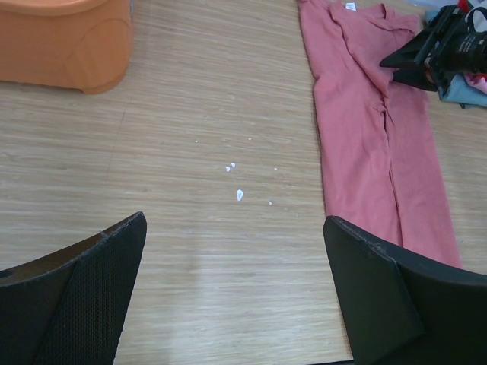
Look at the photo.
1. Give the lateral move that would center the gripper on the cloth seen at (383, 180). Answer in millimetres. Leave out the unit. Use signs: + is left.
-236
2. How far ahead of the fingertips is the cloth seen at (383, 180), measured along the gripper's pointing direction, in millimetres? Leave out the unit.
237
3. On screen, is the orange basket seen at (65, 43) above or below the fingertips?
above
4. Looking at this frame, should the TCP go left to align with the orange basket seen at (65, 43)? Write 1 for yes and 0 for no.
1
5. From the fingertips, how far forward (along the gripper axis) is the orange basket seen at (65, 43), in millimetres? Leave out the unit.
218
